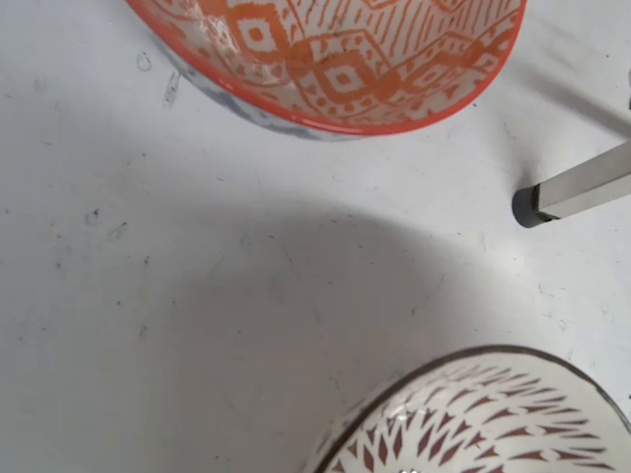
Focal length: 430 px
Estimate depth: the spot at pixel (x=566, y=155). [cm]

Roughly 19.7cm from the viewpoint.

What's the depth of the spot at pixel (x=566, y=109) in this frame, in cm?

The camera is 20.1cm from the spot at pixel (x=566, y=109).

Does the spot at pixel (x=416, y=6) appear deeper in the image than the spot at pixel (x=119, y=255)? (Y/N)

Y

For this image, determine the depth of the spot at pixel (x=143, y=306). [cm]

Estimated at 13.2cm.

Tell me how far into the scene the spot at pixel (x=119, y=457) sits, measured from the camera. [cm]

12.3cm, roughly.

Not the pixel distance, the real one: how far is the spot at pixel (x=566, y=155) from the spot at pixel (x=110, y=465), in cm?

Best guess: 21.1cm.

